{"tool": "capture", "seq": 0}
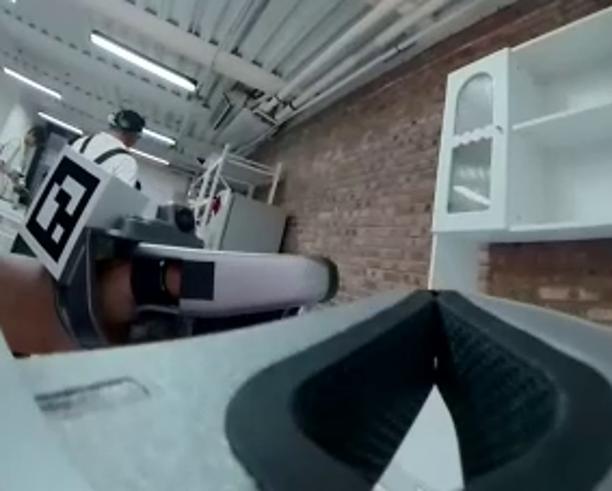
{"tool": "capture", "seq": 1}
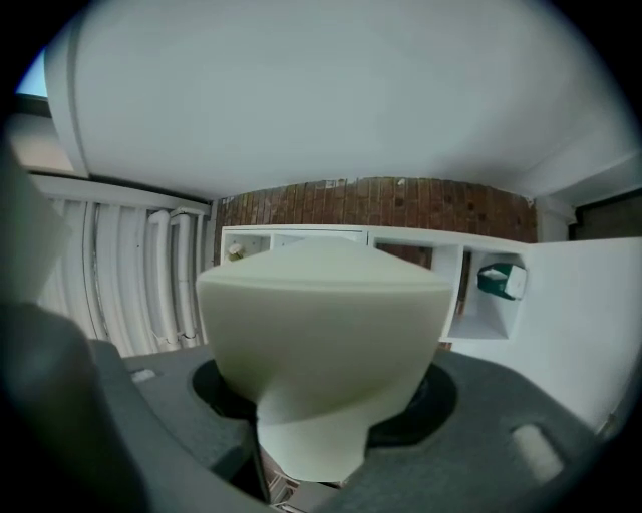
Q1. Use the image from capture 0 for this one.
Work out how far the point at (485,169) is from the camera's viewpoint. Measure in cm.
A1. 90.7

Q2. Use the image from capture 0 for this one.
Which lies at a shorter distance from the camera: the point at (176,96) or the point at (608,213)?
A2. point at (608,213)

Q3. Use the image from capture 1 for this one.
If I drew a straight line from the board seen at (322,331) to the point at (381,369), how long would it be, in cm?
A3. 3.1

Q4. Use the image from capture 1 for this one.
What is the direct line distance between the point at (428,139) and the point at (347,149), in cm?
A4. 29.6

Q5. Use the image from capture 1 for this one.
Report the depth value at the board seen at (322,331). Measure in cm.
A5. 4.6

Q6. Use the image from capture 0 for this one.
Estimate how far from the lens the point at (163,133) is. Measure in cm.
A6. 646.1

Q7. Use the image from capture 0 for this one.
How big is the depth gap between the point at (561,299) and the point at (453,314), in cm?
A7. 81.7

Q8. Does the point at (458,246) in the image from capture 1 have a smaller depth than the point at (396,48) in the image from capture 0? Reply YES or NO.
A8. YES

